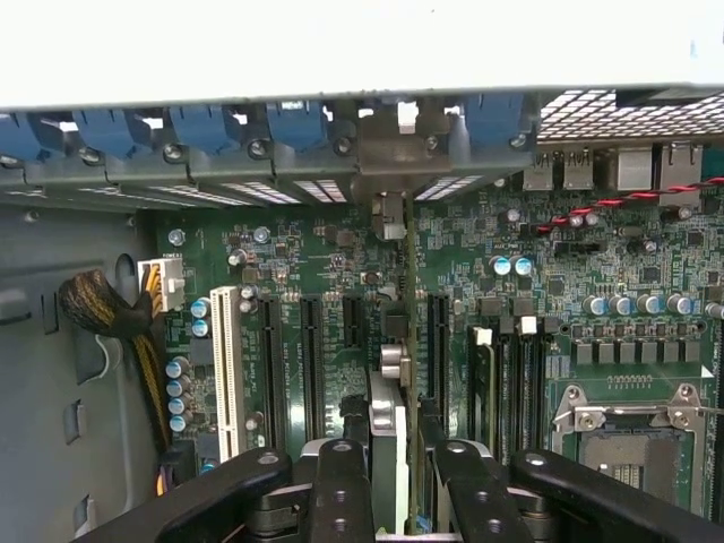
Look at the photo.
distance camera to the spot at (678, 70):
63 mm
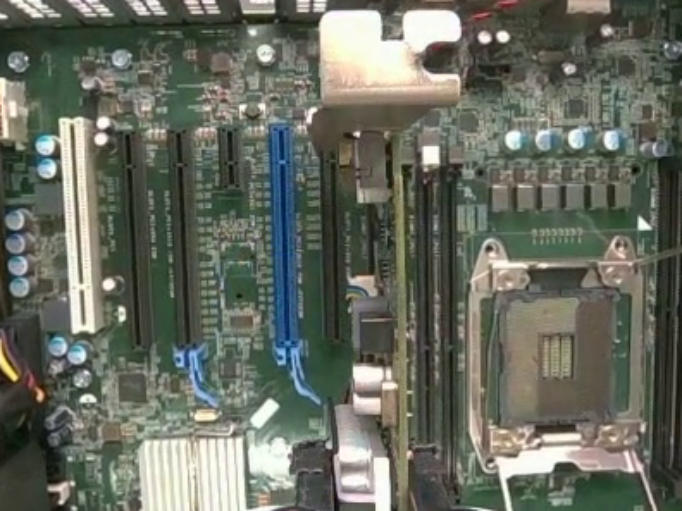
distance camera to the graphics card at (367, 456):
139 mm
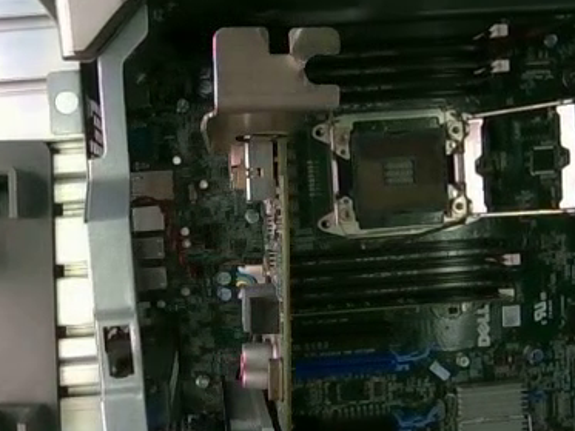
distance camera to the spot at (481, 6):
378 mm
